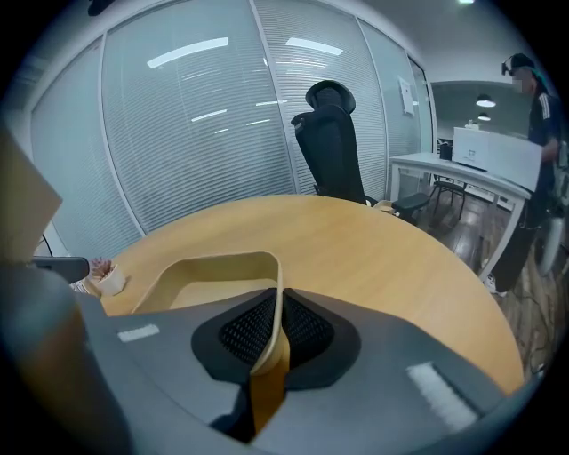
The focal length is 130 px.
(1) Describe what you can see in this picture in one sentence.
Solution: My gripper is holding the edge of a beige, open container over a round wooden table in an office, with glass partitions and blinds behind it and a person standing by a white desk.
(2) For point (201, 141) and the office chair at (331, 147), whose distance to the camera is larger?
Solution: point (201, 141)
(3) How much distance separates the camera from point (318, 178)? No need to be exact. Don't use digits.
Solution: sixty-six centimetres
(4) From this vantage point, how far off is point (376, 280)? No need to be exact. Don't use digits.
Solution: twelve centimetres
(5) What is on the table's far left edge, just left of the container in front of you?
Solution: a small potted plant
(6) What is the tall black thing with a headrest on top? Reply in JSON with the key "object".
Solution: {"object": "office chair"}
